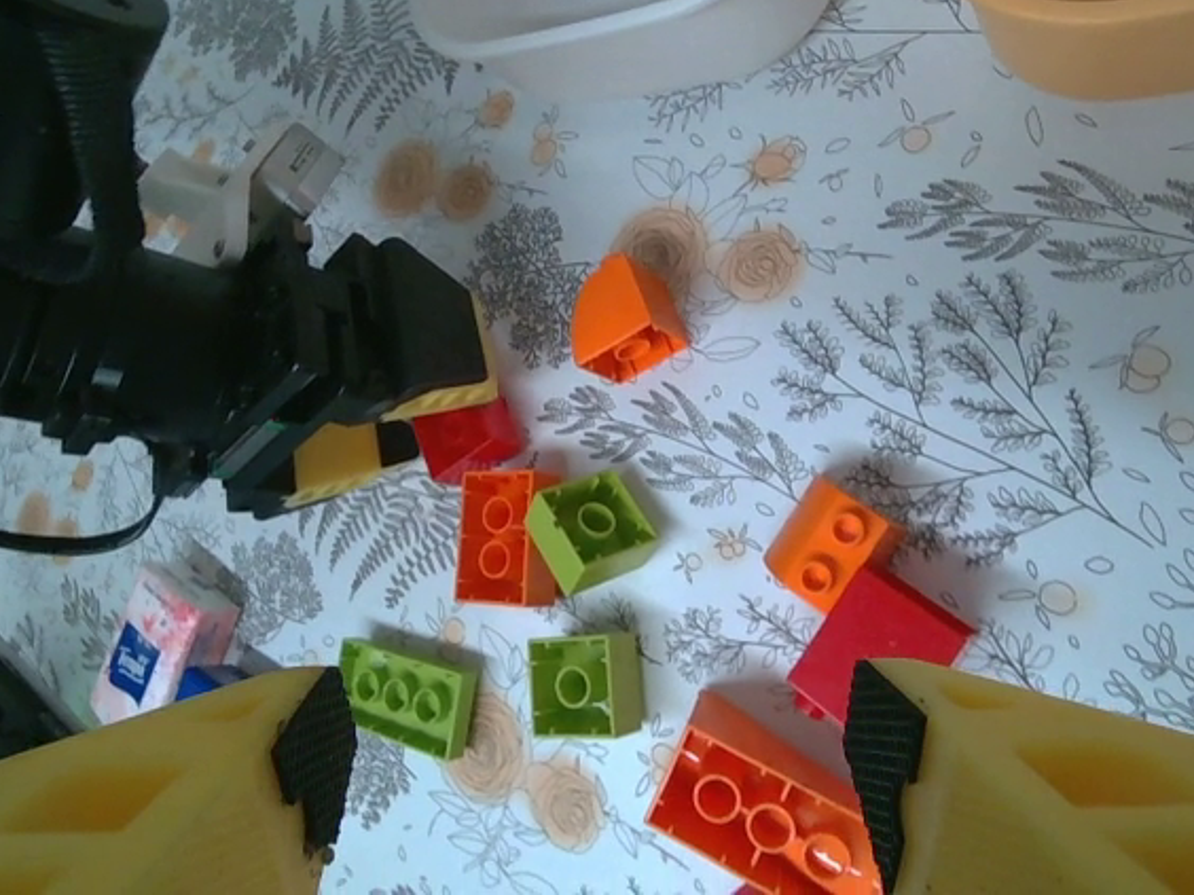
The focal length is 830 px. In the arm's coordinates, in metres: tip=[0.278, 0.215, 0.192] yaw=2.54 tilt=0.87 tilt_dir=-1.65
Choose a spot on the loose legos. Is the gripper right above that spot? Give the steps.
Loose legos: at (585, 525)
Spot straight below the gripper: (908, 653)
Offset right in the image ≈ -0.092 m
Offset up in the image ≈ 0.041 m
Image right, in the arm's axes = (cos(yaw), sin(yaw)) = (cos(2.54), sin(2.54)) = (-0.824, 0.566)
Image up, in the arm's axes = (-sin(yaw), cos(yaw)) = (-0.566, -0.824)
Move = offset right * image right + offset up * image up = -0.092 * (-0.824, 0.566) + 0.041 * (-0.566, -0.824) = (0.053, -0.086) m
Target = tip + move = (0.278, 0.215) + (0.053, -0.086) = (0.331, 0.129) m
Length of the move = sqrt(0.053^2 + (-0.086)^2) = 0.101 m
Lined up (within 0.02 m)? 0.101 >= 0.02, so no
